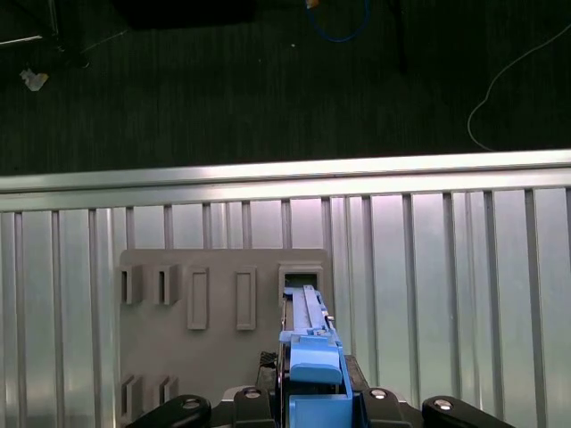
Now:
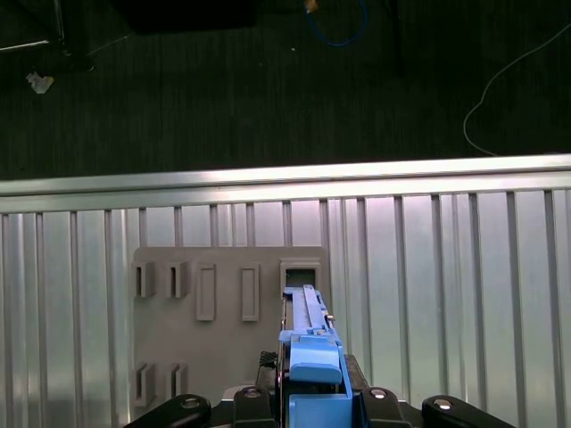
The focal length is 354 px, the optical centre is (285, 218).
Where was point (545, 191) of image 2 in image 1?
[567, 188]
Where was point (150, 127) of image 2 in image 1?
[146, 126]
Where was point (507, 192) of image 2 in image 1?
[525, 189]
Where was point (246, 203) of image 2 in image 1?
[242, 202]
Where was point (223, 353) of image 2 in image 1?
[217, 364]
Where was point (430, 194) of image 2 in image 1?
[442, 192]
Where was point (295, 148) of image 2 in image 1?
[295, 147]
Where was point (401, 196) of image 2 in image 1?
[409, 194]
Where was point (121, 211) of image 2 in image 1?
[107, 210]
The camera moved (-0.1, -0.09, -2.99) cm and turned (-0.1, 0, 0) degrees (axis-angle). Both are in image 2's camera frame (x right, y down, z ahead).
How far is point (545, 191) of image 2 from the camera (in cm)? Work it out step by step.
Match in image 1: (567, 188)
Lens distortion: small
Without the rotation = (567, 188) rotated by (0.1, 0, 0) degrees = (567, 187)
Shift in x = 567 - 545 = 22 px
Pixels from centre = 567 - 285 = 282 px
Depth = (focal length * move right - pixels from centre * move ahead) / shift = (354 * (-0.1) - 282 * (-2.99)) / 22 = (-35.4 - (-843.18)) / 22 = 807.78 / 22 = 36.7 cm
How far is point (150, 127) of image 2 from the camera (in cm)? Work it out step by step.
Match in image 1: (146, 126)
Lens distortion: small
Without the rotation = (146, 126) rotated by (0.1, 0, 0) degrees = (146, 125)
Shift in x = 146 - 150 = -4 px, too small to triangulate
Depth by eye ~ 123.5 cm
